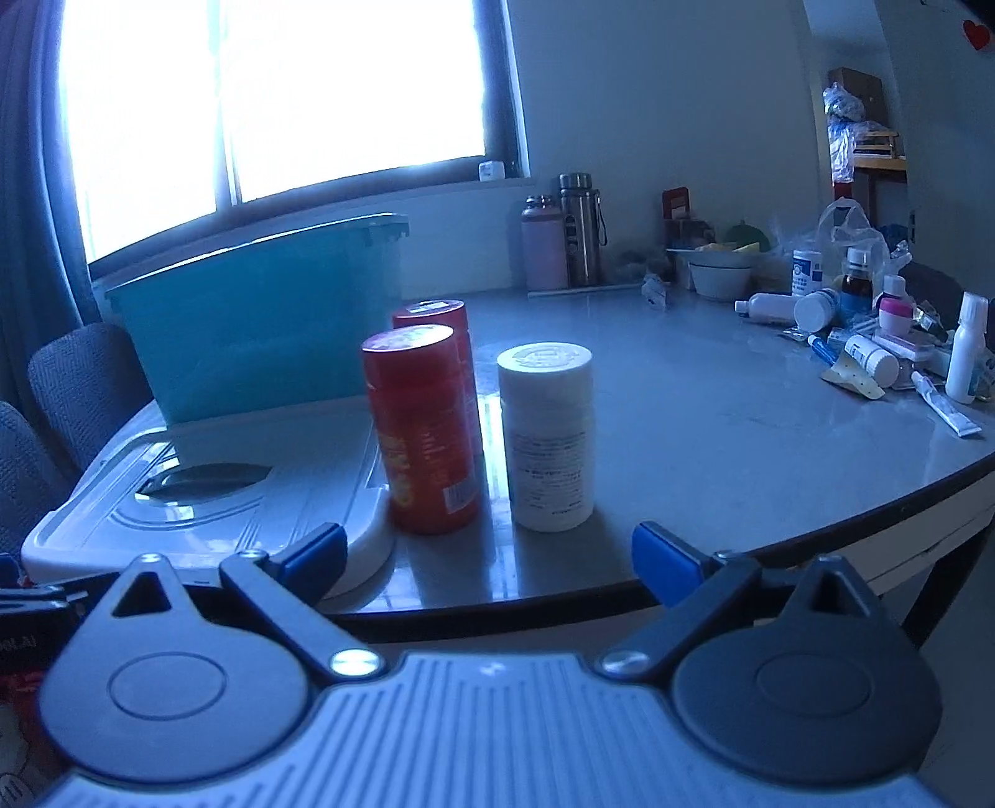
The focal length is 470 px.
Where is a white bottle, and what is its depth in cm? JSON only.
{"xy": [548, 436], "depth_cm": 22.1}
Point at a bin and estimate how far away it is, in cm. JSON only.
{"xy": [262, 311], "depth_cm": 37.0}
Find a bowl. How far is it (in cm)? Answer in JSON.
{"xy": [722, 271], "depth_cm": 67.1}
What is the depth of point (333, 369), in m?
0.407
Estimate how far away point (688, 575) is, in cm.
9.4
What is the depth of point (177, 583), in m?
0.066
